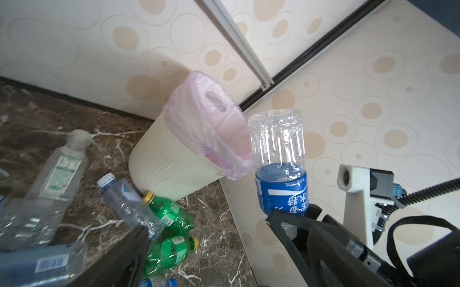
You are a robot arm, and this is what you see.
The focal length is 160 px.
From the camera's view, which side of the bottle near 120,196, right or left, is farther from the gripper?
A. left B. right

A.

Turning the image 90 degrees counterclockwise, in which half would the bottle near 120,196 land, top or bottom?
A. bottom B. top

A.

